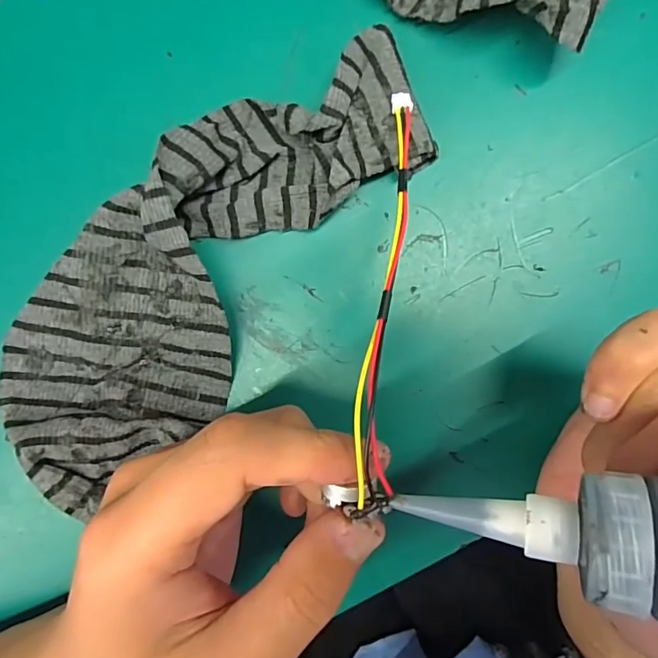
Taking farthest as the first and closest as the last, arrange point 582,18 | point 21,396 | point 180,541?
point 21,396 → point 582,18 → point 180,541

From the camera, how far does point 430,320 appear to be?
207mm

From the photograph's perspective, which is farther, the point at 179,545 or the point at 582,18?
the point at 582,18

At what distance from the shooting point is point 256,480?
0.12 metres

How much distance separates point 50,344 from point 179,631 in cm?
12.7

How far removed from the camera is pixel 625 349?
13.5 cm

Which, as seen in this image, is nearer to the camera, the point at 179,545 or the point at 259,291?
the point at 179,545

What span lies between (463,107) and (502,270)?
0.232 feet

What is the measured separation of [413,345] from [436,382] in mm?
19

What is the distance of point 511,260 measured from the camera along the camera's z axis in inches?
8.08

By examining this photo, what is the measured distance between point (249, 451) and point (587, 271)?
163 mm

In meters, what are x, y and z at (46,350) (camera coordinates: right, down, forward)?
(-0.117, 0.009, 0.201)

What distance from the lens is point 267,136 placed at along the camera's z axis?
0.677 ft

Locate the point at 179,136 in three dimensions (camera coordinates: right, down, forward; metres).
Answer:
(-0.057, -0.073, 0.184)

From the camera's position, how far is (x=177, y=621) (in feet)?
0.43

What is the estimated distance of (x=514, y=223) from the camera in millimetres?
205

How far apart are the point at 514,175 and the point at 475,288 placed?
5.0 centimetres

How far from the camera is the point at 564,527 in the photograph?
112mm

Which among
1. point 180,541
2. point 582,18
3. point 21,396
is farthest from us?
point 21,396

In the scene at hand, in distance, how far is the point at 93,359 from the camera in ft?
0.66

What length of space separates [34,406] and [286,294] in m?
0.12

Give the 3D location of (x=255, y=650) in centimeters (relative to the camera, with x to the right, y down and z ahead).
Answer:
(-1.9, 8.4, 12.6)

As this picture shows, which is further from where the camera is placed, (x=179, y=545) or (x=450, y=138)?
(x=450, y=138)
